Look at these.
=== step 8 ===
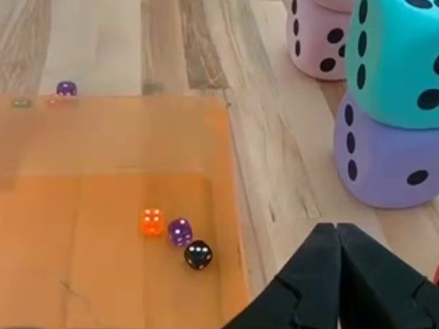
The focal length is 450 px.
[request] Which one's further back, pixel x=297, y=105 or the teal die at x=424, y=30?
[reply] pixel x=297, y=105
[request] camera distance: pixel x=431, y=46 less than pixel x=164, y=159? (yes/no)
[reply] Yes.
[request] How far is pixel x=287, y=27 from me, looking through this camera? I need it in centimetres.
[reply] 48.2
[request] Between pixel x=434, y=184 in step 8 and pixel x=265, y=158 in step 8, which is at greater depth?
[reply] pixel x=265, y=158 in step 8
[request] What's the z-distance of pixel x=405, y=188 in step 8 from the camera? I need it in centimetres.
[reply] 32.7
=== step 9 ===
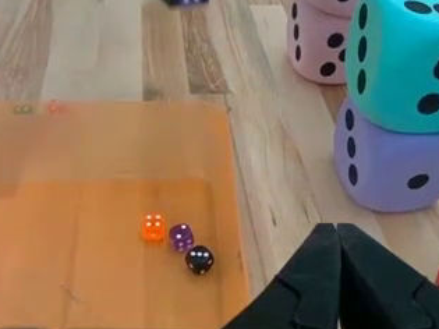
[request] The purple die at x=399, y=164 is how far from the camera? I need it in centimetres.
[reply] 30.7
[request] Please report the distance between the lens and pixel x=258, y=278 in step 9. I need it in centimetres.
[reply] 30.9
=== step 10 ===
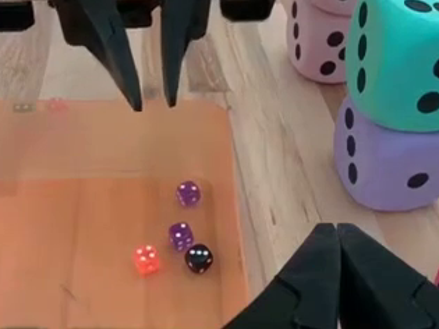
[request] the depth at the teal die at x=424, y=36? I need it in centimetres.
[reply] 24.3
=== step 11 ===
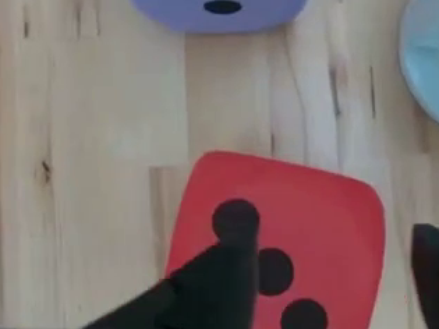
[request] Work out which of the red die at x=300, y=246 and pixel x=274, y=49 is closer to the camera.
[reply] red die at x=300, y=246
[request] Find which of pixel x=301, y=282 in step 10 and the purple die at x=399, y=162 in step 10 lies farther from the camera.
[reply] purple die at x=399, y=162 in step 10
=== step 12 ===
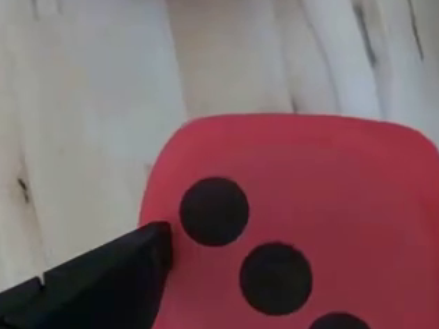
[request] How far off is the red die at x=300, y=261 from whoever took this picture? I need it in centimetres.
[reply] 10.6
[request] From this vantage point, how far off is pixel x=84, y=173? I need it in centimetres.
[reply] 20.2
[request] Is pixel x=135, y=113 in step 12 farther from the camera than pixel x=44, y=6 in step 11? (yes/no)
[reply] No.
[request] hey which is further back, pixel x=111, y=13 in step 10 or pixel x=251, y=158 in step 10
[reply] pixel x=251, y=158 in step 10
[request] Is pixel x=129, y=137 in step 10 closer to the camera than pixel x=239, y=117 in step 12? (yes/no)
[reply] No.
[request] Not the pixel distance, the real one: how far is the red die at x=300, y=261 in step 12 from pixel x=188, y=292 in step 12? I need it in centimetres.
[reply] 2.8
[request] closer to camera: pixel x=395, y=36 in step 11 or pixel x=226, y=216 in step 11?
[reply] pixel x=226, y=216 in step 11
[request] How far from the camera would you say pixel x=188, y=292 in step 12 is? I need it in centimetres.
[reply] 11.1
